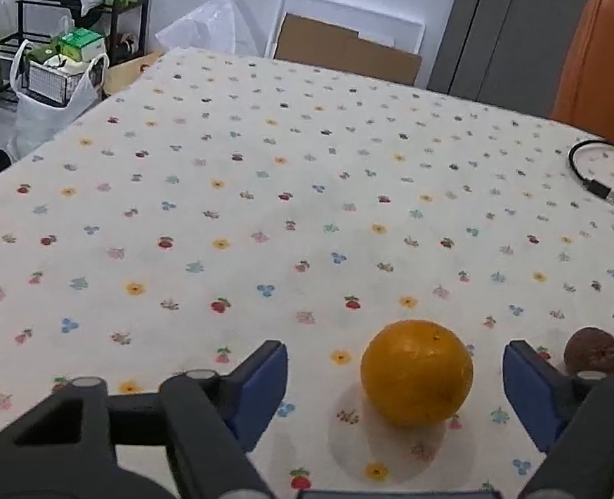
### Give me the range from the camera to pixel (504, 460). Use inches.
6.7 inches, roughly.

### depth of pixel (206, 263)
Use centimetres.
Maybe 23.1 centimetres.

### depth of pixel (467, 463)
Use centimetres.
I'd say 16.9 centimetres.

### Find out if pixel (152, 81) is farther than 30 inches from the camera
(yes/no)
No

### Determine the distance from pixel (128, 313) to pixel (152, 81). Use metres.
Roughly 0.229 metres.

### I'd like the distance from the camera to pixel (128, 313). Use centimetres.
Pixel (128, 313) sits about 20.0 centimetres away.

